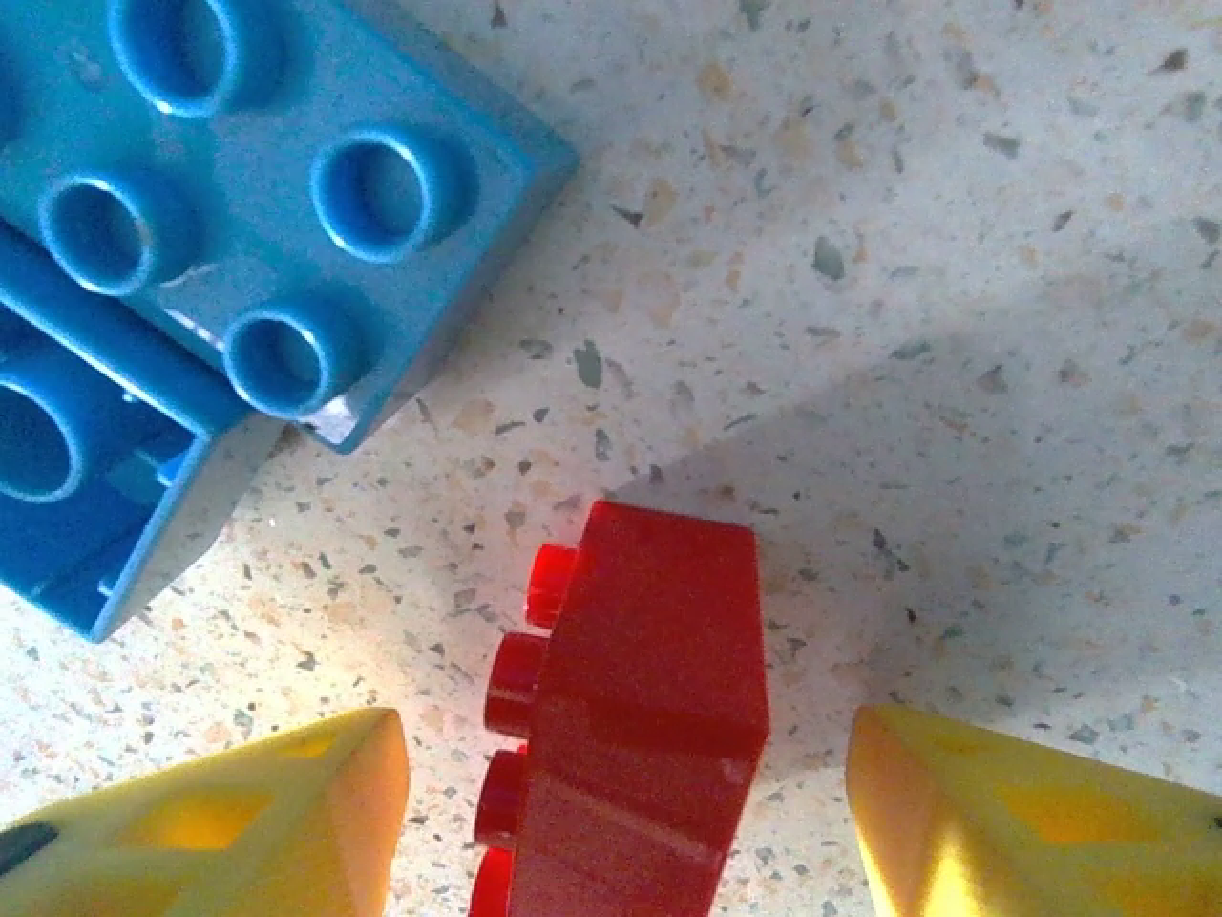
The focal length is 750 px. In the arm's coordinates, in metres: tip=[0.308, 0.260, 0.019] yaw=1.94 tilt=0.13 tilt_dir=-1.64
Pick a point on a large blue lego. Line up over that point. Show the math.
Large blue lego: pixel (210, 249)
Spot straight below the gripper: (624, 743)
Offset right in the image ≈ -0.031 m
Offset up in the image ≈ 0.062 m
Image right, in the arm's axes = (cos(yaw), sin(yaw)) = (cos(1.94), sin(1.94)) = (-0.361, 0.933)
Image up, in the arm's axes = (-sin(yaw), cos(yaw)) = (-0.933, -0.361)
Move = offset right · image right + offset up · image up = -0.031 · (-0.361, 0.933) + 0.062 · (-0.933, -0.361) = (-0.047, -0.051) m
New position = tip + move = (0.308, 0.260) + (-0.047, -0.051) = (0.261, 0.209) m
Length of the move = √((-0.047)² + (-0.051)²) = 0.069 m
Lined up already (within 0.02 m)? 0.069 ≥ 0.02, so no
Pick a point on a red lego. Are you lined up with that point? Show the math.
Red lego: pixel (640, 717)
Spot straight below the gripper: (624, 743)
Offset right in the image ≈ 0.005 m
Offset up in the image ≈ 0.026 m
Image right, in the arm's axes = (cos(yaw), sin(yaw)) = (cos(1.94), sin(1.94)) = (-0.361, 0.933)
Image up, in the arm's axes = (-sin(yaw), cos(yaw)) = (-0.933, -0.361)
Move = offset right · image right + offset up · image up = 0.005 · (-0.361, 0.933) + 0.026 · (-0.933, -0.361) = (-0.026, -0.005) m
New position = tip + move = (0.308, 0.260) + (-0.026, -0.005) = (0.282, 0.255) m
Length of the move = √((-0.026)² + (-0.005)²) = 0.026 m
Lined up (within 0.02 m)? 0.026 ≥ 0.02, so no
